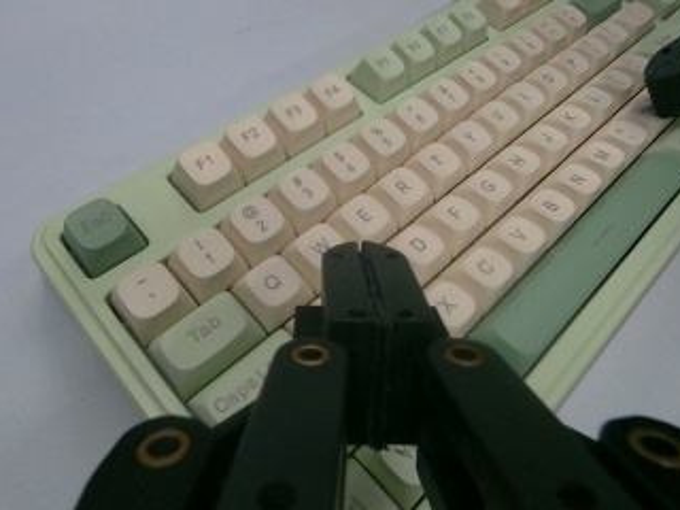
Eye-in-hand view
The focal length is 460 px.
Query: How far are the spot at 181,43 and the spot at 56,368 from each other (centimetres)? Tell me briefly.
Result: About 18.5 centimetres, straight-line.
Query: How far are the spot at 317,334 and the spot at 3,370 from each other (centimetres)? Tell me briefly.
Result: About 12.1 centimetres, straight-line.
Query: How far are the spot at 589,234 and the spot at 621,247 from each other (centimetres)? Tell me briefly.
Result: About 1.1 centimetres, straight-line.
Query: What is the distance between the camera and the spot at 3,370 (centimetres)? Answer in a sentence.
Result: Its depth is about 14.0 centimetres.
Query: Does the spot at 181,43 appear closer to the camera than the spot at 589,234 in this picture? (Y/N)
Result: N.
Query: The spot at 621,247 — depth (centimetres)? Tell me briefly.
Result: Around 15.7 centimetres.
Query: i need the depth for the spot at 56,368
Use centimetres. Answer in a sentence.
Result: Its depth is about 14.2 centimetres.
